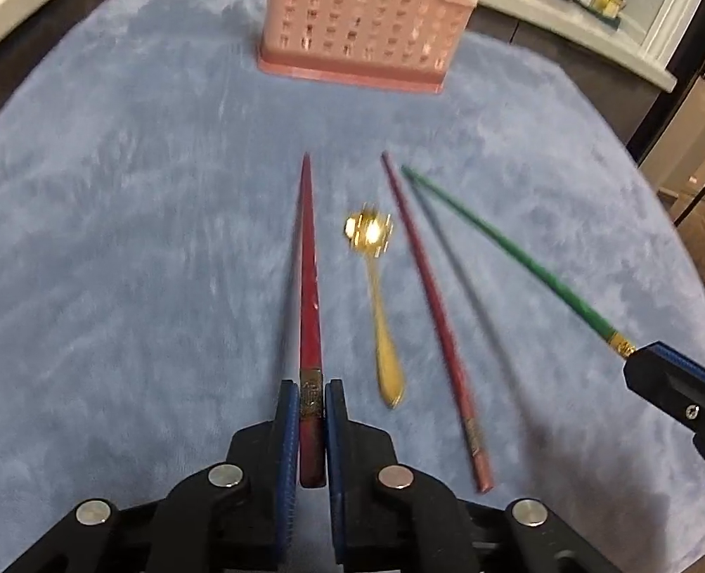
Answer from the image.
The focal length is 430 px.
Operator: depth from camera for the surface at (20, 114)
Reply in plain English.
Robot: The depth at the surface at (20, 114) is 25.5 centimetres.
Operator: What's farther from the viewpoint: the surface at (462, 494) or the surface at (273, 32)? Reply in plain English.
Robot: For the surface at (462, 494) versus the surface at (273, 32), the deeper object is the surface at (273, 32).
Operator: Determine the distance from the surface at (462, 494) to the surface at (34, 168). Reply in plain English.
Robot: distance from the surface at (462, 494) to the surface at (34, 168) is roughly 33.0 centimetres
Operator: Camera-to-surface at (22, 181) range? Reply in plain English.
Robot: The surface at (22, 181) is at a depth of 22.2 centimetres.
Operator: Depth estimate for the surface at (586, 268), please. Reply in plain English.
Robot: The camera sees the surface at (586, 268) at a depth of 30.6 centimetres.
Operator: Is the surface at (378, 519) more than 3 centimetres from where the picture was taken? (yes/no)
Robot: yes
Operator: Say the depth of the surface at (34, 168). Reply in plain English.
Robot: The distance between the lens and the surface at (34, 168) is 23.0 centimetres.
